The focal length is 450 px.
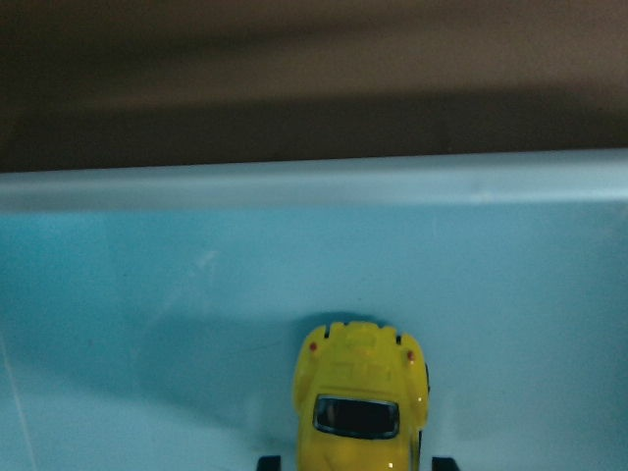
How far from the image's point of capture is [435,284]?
0.535 feet

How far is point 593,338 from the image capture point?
162 millimetres

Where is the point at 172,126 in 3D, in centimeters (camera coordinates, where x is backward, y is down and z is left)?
(-15.8, -3.8, 5.0)

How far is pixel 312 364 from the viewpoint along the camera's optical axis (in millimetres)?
156

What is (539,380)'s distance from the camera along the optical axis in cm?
16.8

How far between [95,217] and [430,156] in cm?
12.4

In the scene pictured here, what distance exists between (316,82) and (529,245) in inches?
3.58

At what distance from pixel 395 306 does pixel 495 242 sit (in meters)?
0.041

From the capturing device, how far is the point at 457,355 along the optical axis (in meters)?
0.169

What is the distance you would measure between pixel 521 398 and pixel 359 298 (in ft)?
0.237

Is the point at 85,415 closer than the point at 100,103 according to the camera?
No

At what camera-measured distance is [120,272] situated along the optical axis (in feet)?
0.578

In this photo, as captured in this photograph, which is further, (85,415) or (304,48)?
(85,415)

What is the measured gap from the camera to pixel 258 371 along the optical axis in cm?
18.1

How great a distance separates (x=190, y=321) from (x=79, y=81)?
3.78 inches

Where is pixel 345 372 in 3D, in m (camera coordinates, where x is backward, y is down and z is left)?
(-0.145, 0.044, -0.010)

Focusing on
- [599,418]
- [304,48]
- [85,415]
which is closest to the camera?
[304,48]

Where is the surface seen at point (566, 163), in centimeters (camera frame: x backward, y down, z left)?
(-14.7, -2.3, -8.1)

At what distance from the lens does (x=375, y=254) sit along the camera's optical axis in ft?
0.534

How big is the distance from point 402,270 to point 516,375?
0.059 metres

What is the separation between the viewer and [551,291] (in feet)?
0.522

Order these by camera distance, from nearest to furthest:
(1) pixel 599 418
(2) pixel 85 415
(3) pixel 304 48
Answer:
(3) pixel 304 48, (1) pixel 599 418, (2) pixel 85 415
